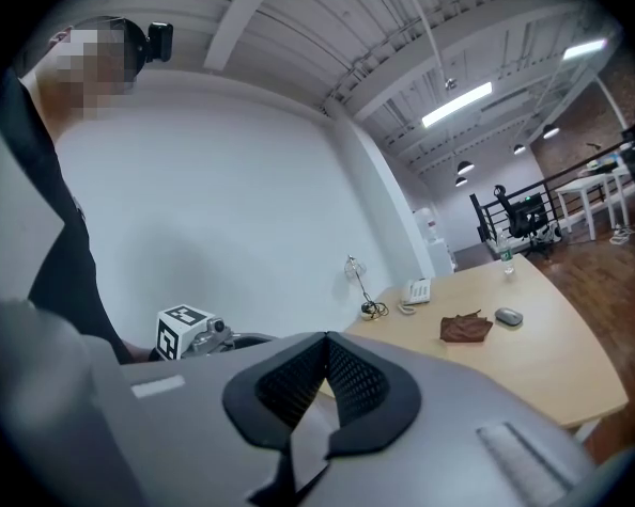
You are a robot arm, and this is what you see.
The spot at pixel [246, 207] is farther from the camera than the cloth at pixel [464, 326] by 33 cm.
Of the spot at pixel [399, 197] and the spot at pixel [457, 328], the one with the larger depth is the spot at pixel [399, 197].
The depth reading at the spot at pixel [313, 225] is 98 cm.
